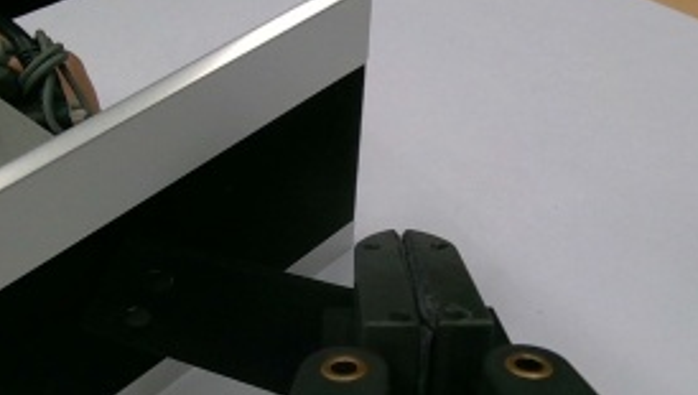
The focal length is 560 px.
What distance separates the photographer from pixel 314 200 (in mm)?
217

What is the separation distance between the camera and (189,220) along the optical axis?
0.171 meters

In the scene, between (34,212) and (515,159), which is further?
(515,159)

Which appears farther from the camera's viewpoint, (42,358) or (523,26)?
(523,26)

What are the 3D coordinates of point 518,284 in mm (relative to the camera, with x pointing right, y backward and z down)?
(82, -265, 42)

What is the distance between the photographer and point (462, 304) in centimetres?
8.1

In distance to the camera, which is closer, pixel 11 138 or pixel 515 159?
pixel 11 138

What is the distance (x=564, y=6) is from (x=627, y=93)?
0.107 meters

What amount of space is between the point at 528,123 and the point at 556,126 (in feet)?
0.054

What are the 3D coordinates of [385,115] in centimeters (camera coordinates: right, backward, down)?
(2.4, -36.0, -5.2)

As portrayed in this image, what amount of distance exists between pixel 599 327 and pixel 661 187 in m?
0.097

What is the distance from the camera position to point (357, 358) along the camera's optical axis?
0.236 feet

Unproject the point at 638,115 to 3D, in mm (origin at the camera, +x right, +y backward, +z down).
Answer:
(173, -333, -49)

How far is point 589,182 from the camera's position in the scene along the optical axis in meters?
0.303

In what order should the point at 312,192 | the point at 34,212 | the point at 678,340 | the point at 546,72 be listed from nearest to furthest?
the point at 34,212 → the point at 312,192 → the point at 678,340 → the point at 546,72

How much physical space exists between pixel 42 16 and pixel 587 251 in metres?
0.489

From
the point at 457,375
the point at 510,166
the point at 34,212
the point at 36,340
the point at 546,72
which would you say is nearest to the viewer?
the point at 457,375

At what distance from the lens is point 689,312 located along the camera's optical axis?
0.802ft

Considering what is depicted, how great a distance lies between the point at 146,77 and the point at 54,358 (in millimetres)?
291

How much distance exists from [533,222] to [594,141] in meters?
0.074

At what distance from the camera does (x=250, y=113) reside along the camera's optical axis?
0.518 feet

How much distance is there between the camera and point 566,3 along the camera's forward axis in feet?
1.384

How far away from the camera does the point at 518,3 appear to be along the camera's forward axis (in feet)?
1.409
